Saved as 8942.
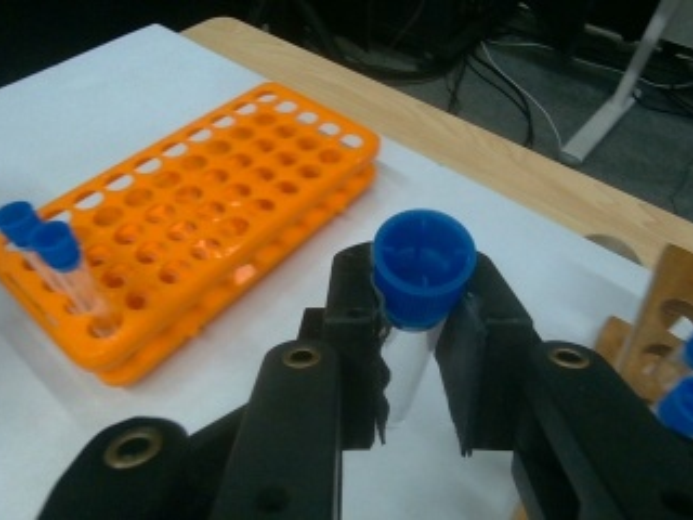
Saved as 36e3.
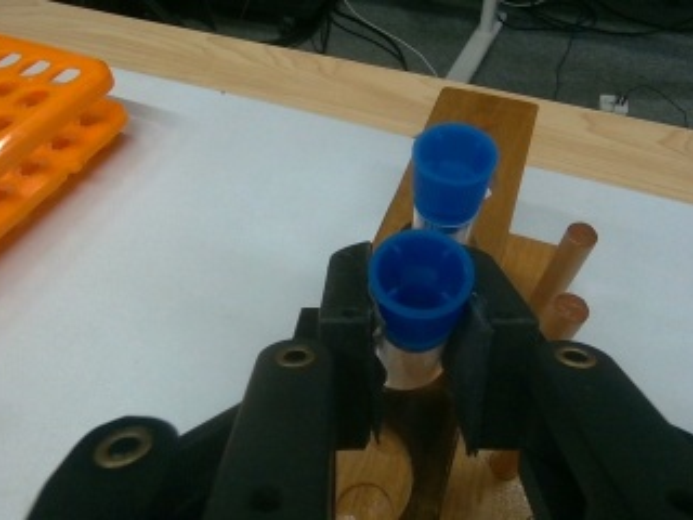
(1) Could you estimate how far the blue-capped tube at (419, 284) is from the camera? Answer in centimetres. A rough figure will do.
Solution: 9
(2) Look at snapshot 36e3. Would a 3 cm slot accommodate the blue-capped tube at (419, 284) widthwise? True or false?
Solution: True
